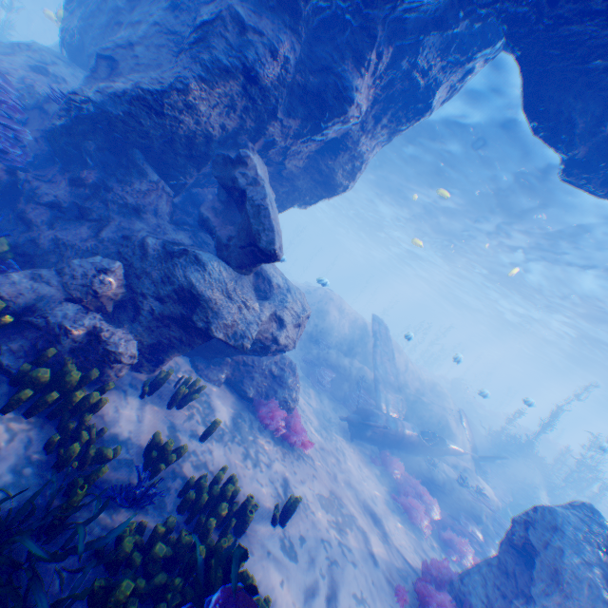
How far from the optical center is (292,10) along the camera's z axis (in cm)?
618

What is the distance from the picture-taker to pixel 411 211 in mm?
26016

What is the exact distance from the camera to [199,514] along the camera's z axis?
16.1 feet

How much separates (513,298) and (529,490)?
16547 millimetres

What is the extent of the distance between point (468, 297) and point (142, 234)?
4226cm

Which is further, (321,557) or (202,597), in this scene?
(321,557)

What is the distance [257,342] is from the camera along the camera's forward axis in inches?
284

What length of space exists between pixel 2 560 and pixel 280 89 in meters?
8.35

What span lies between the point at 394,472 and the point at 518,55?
13118 mm

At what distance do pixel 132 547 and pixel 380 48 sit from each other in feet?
33.0

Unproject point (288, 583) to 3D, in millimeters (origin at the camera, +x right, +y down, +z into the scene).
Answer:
(-247, 4415, 4797)

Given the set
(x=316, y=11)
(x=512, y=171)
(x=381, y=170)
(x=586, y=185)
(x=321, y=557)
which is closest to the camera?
(x=321, y=557)

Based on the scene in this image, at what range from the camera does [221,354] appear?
794cm

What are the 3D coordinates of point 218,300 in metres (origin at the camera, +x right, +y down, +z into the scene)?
(-1.68, -0.07, 6.02)

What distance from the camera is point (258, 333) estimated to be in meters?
7.09

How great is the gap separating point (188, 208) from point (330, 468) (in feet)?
28.9

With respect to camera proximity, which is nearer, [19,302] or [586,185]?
[19,302]

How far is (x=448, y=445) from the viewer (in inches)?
597

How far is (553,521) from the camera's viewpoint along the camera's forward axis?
634 centimetres

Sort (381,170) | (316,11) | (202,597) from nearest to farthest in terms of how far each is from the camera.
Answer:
(202,597) → (316,11) → (381,170)

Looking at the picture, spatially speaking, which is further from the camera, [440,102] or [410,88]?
[440,102]

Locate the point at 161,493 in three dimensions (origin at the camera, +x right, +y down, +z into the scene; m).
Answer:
(-2.12, 2.83, 4.54)

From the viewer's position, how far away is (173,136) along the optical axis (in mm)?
6461
